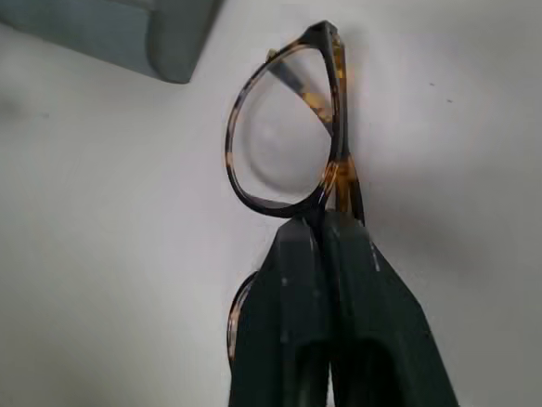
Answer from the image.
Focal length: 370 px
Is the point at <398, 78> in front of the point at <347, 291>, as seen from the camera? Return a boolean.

False

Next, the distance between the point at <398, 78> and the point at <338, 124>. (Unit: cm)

Looks like 2.5 cm.

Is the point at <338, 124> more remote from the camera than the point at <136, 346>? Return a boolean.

False

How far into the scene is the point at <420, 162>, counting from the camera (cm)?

The point at <420, 162> sits about 10.6 cm away.

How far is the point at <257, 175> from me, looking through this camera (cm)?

Estimated at 12.9 cm.

